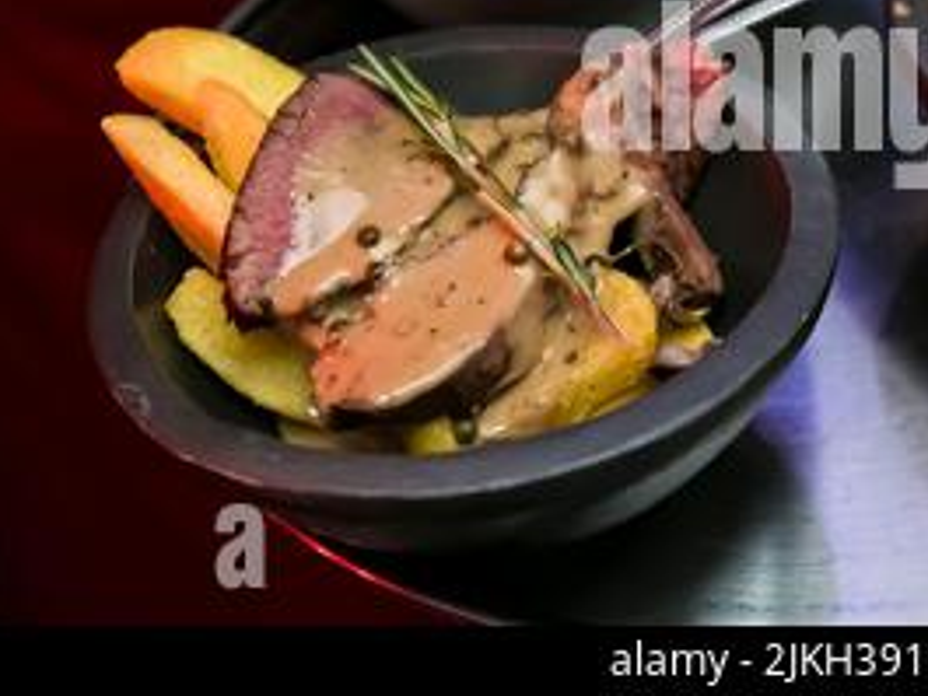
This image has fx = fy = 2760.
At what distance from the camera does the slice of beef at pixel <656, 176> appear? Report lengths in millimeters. 551 mm
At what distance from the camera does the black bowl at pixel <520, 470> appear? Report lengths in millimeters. 493 mm
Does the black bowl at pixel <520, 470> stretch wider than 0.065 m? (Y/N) Y
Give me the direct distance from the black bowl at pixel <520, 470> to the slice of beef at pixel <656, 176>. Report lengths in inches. 3.2 in
